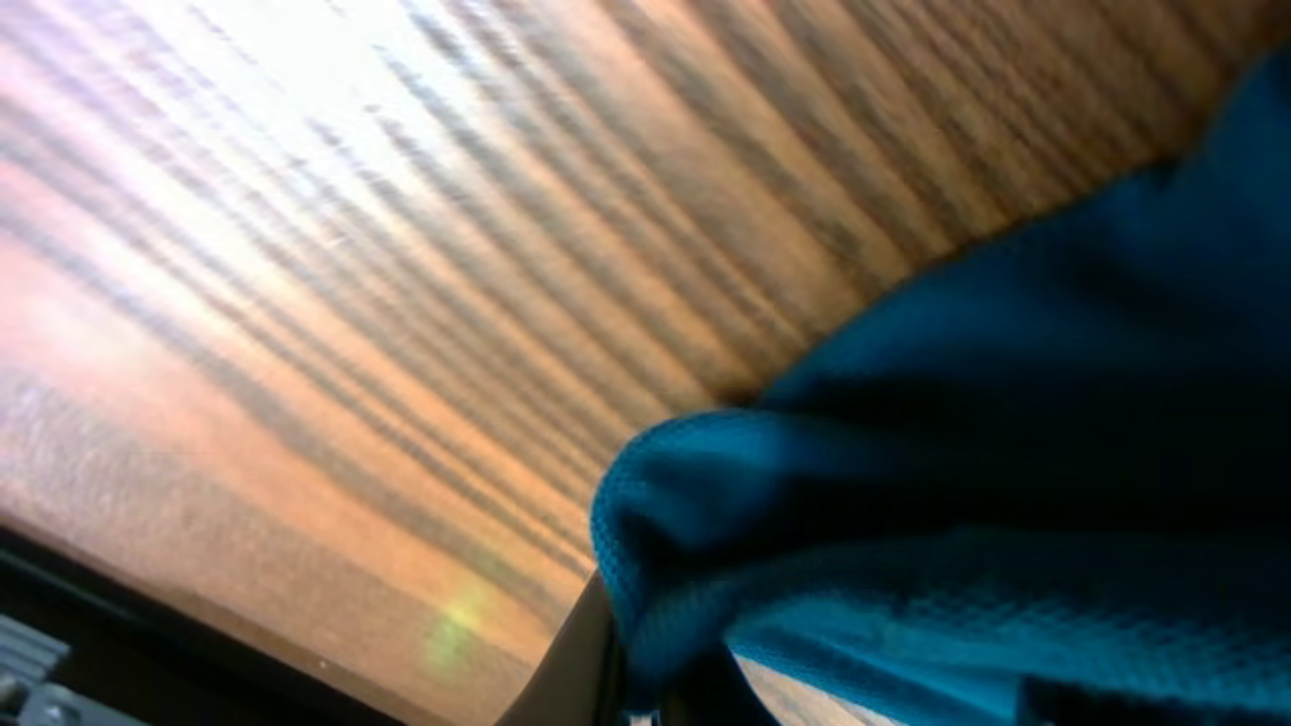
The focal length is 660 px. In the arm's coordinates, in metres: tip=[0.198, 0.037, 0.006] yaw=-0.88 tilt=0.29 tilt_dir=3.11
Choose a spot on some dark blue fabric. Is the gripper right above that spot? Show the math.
Dark blue fabric: pixel (1015, 476)
Going straight down, the gripper lands at: (667, 486)
Gap right in the image ≈ 0.045 m
Gap up in the image ≈ 0.025 m
Image right, in the arm's axes = (cos(yaw), sin(yaw)) = (cos(-0.88), sin(-0.88)) = (0.637, -0.771)
Image up, in the arm's axes = (-sin(yaw), cos(yaw)) = (0.771, 0.637)
Move = gap right * image right + gap up * image up = 0.045 * (0.637, -0.771) + 0.025 * (0.771, 0.637) = (0.048, -0.019) m
New position = tip + move = (0.198, 0.037) + (0.048, -0.019) = (0.246, 0.018) m
Distance to move = sqrt(0.048^2 + (-0.019)^2) = 0.052 m
Lined up (within 0.02 m)? 0.052 >= 0.02, so no
